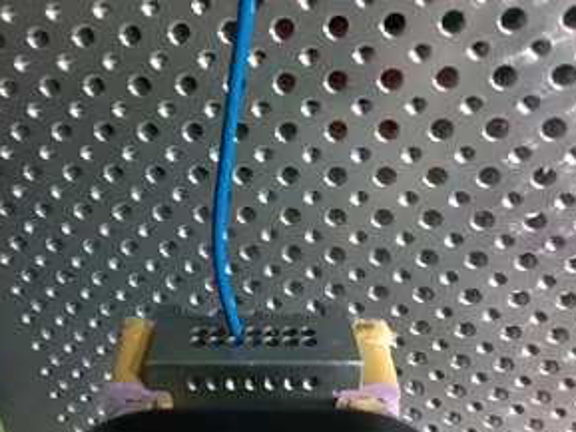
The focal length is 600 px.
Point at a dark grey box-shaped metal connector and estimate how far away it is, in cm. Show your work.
Pixel: (278, 367)
Edge pixels: (148, 358), (359, 358)
Span in the image = 359 - 148 = 211 px
Actual span ~ 4.1 cm
Depth = focal length * actual span / span in the image = 600 * 4.1 / 211 = 11.7 cm
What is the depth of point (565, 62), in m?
0.21
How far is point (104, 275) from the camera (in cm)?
31.5
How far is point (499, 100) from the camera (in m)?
0.23
